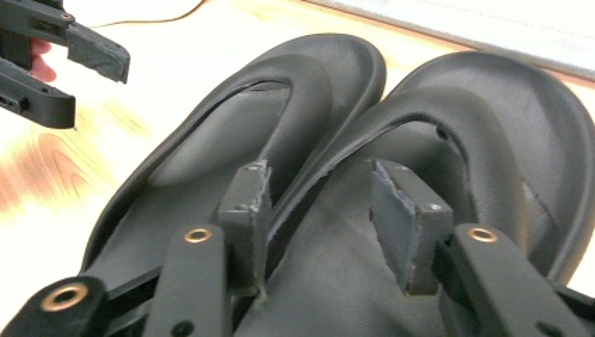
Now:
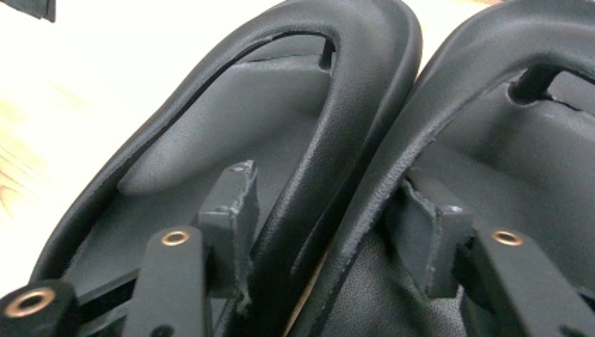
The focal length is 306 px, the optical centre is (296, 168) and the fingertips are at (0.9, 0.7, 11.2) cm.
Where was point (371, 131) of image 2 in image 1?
[330, 143]
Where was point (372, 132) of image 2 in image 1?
[331, 143]
